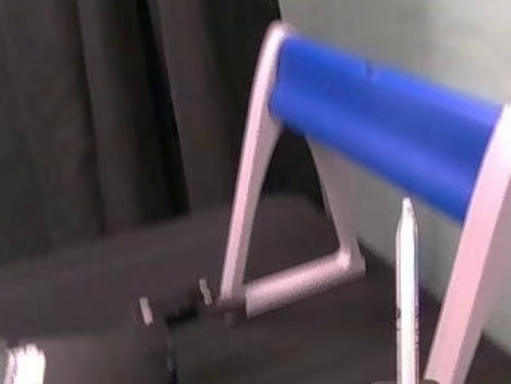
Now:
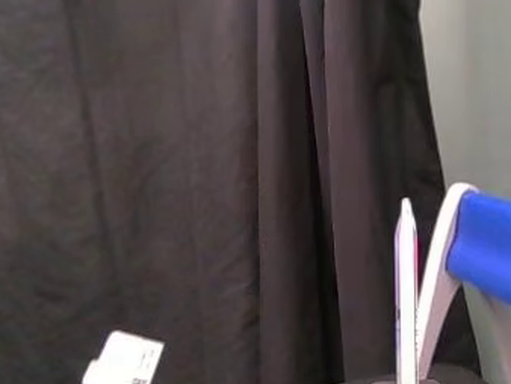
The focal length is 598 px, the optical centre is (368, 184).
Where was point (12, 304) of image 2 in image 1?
out of view
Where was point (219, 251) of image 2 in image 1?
[44, 91]
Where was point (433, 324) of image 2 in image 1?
[258, 161]
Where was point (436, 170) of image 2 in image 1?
[272, 3]
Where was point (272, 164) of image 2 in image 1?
out of view
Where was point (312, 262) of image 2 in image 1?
[147, 100]
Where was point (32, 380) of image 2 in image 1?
out of view
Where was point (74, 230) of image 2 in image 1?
out of view
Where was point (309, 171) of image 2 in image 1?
[135, 4]
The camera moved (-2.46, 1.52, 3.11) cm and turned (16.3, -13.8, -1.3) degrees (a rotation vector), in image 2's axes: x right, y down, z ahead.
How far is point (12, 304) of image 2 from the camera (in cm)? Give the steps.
Same point in image 1: out of view, so can't triangulate
Depth ~ 114.4 cm
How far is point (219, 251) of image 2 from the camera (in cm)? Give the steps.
Same point in image 1: (44, 91)
Lens distortion: small
Without the rotation = (44, 91) rotated by (-16.3, 13.8, 1.3) degrees = (213, 259)
Shift in y = 259 - 251 = 8 px, too small to triangulate
Depth ~ 109.1 cm
